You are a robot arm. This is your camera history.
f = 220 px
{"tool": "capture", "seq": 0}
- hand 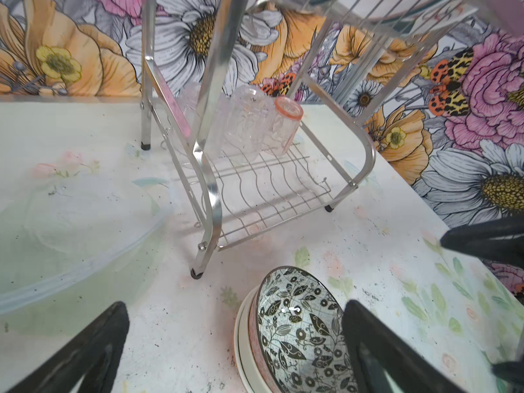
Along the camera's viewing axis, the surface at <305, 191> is forty-nine centimetres out.
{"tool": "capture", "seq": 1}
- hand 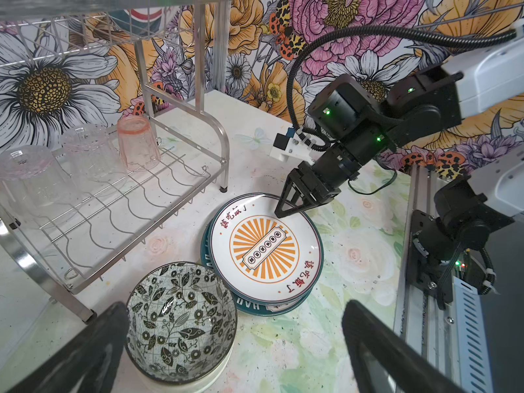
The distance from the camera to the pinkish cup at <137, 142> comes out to thirty-seven centimetres.
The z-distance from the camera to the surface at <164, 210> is forty-three centimetres.
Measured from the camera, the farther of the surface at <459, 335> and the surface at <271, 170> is the surface at <271, 170>.
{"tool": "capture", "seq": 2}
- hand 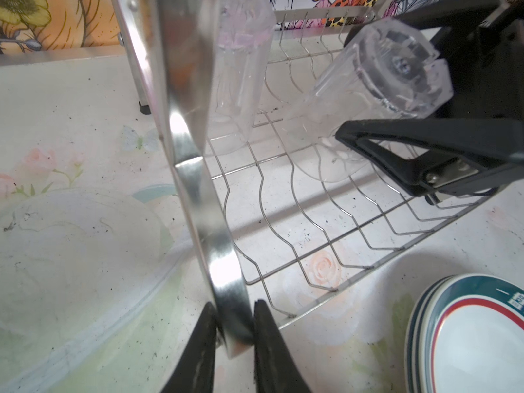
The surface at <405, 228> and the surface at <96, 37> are forty-six centimetres apart.
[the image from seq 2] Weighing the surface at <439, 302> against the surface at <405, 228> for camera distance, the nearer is the surface at <439, 302>.
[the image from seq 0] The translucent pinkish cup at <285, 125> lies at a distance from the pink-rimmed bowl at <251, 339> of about thirty-one centimetres.
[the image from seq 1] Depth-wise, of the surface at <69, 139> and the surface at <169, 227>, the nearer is the surface at <69, 139>.
